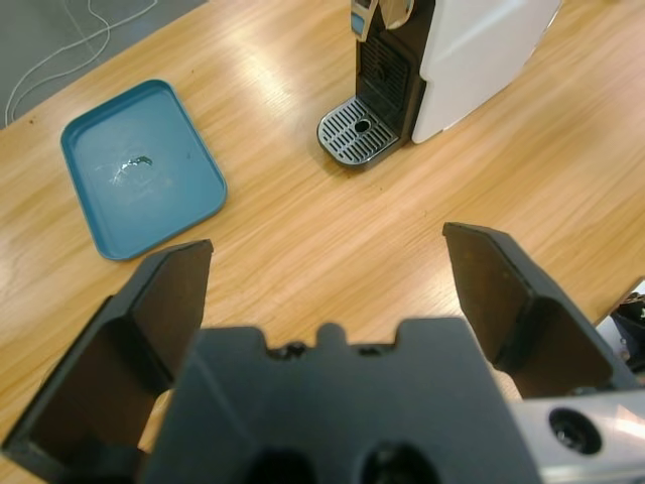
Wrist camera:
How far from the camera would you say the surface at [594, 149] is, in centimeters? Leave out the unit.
35.9
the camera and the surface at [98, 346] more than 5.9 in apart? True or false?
false
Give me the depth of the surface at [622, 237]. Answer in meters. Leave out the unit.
0.327
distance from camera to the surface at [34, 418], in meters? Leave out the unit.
0.051
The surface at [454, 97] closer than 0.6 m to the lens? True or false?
true
